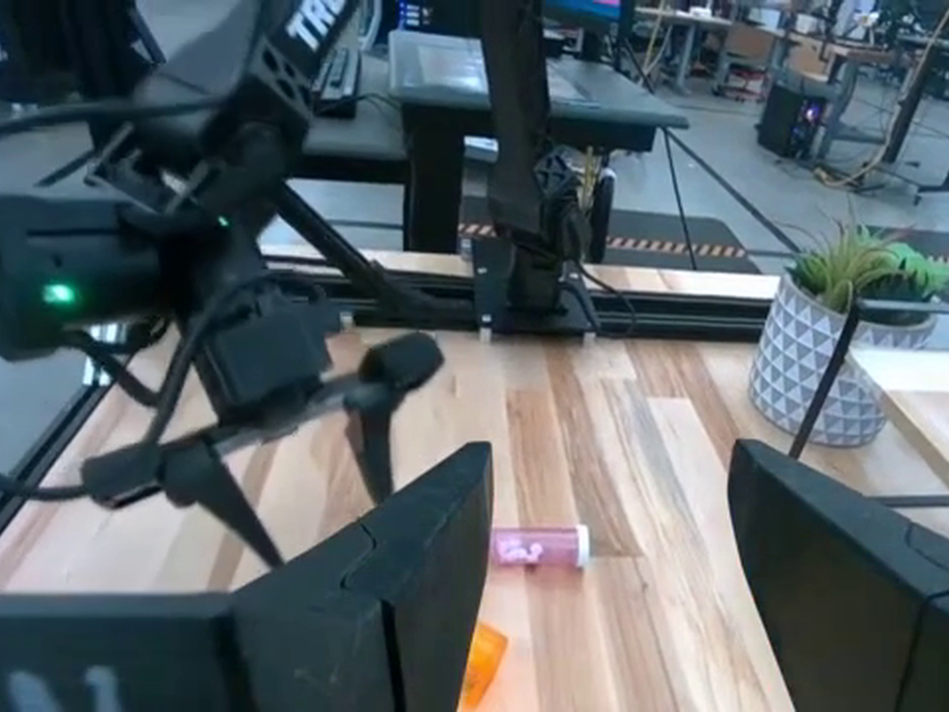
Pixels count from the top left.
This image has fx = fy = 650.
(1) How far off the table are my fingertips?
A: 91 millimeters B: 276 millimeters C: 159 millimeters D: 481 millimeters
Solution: B
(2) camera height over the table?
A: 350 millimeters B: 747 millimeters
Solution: A
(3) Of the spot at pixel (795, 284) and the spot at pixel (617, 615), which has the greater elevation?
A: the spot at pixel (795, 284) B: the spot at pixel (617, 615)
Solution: A
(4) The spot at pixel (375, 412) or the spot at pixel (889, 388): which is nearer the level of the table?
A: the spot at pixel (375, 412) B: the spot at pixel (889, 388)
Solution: A
